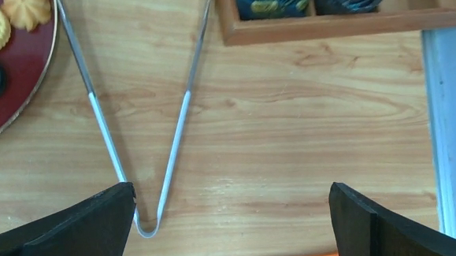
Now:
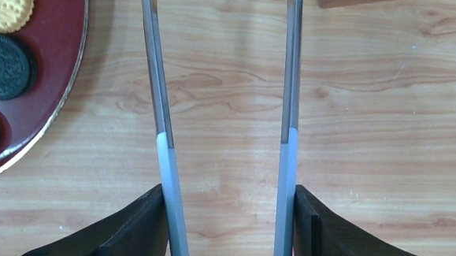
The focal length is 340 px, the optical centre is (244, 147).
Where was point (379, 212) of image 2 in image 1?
[283, 194]
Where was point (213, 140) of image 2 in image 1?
[149, 138]
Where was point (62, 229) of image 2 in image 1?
[10, 220]
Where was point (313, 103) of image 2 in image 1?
[225, 110]
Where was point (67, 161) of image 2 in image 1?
[22, 157]
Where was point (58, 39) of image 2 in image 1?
[27, 60]
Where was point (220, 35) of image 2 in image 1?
[154, 62]
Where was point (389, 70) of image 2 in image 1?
[276, 88]
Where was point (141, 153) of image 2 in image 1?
[89, 149]
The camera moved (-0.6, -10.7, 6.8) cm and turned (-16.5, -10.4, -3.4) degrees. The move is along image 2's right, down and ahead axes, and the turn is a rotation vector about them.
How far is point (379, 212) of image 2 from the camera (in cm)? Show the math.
Same point in image 1: (283, 194)
Lens distortion: small
Corrected for the turn = (283, 194) rotated by (16.5, 10.4, 3.4) degrees = (348, 99)
Shift in y = 99 − 212 = -113 px
Pixels from centre = 99 − 147 = -48 px
Depth = (focal length × move down − pixels from centre × move ahead) ÷ shift = (340 × (-10.7) − (-48) × 6.8) ÷ (-113) = (-3638 − (-326.4)) ÷ (-113) = -3311.6 ÷ (-113) = 29.3 cm
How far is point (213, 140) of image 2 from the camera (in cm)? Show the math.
Same point in image 1: (149, 138)
Lens distortion: small
Corrected for the turn = (149, 138) rotated by (16.5, 10.4, 3.4) degrees = (214, 34)
Shift in y = 34 − 140 = -106 px
Pixels from centre = 34 − 147 = -113 px
Depth = (focal length × move down − pixels from centre × move ahead) ÷ shift = (340 × (-10.7) − (-113) × 6.8) ÷ (-106) = (-3638 − (-768.4)) ÷ (-106) = -2869.6 ÷ (-106) = 27.1 cm
